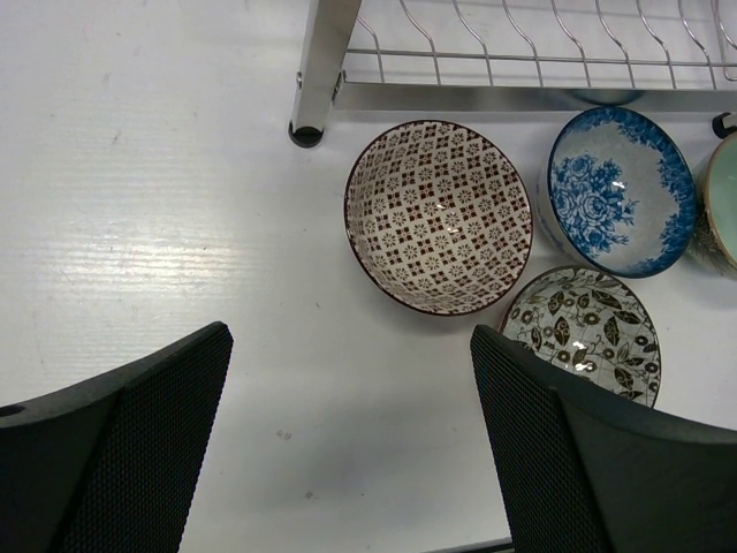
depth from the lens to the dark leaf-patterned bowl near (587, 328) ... 317 millimeters
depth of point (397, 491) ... 290 millimeters
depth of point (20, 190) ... 264 millimeters
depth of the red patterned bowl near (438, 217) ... 306 millimeters
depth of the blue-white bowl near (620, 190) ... 341 millimeters
